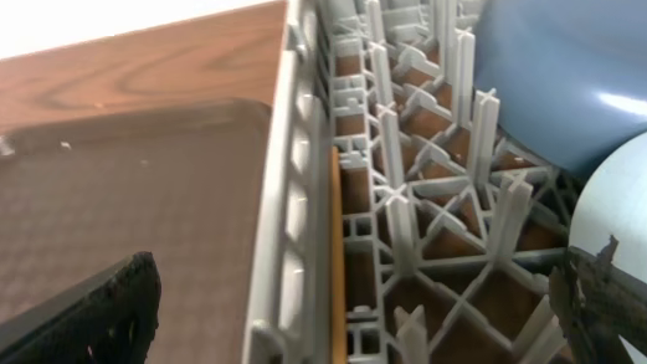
hand lateral shift for the wooden stick at (335, 252) ... Left 0.009 m
the wooden stick at (335, 252) depth value ... 0.240 m
